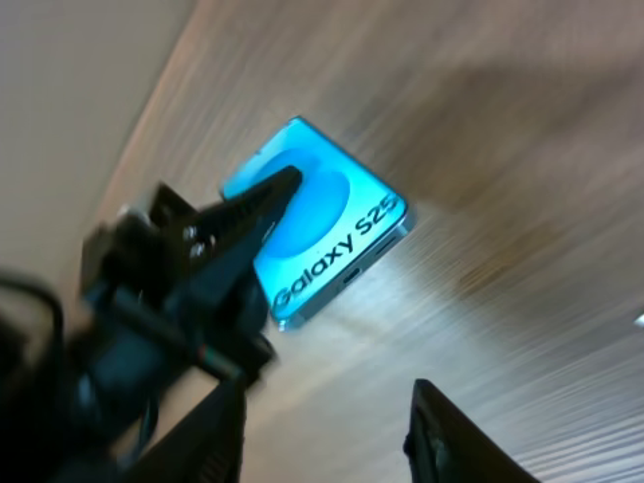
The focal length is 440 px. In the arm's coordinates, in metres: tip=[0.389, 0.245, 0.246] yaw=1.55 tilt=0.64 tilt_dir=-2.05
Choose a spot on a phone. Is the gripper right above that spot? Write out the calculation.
Phone: pixel (348, 220)
Spot straight below the gripper: (530, 243)
Offset right in the picture ≈ -0.042 m
Offset up in the picture ≈ 0.029 m
Picture right, in the arm's axes = (cos(yaw), sin(yaw)) = (cos(1.55), sin(1.55)) = (0.021, 1.000)
Picture up, in the arm's axes = (-sin(yaw), cos(yaw)) = (-1.000, 0.021)
Move = offset right · picture right + offset up · picture up = -0.042 · (0.021, 1.000) + 0.029 · (-1.000, 0.021) = (-0.030, -0.041) m
New position = tip + move = (0.389, 0.245) + (-0.030, -0.041) = (0.359, 0.204) m
Distance to move = √((-0.030)² + (-0.041)²) = 0.051 m
Lined up (within 0.02 m)? 0.051 ≥ 0.02, so no
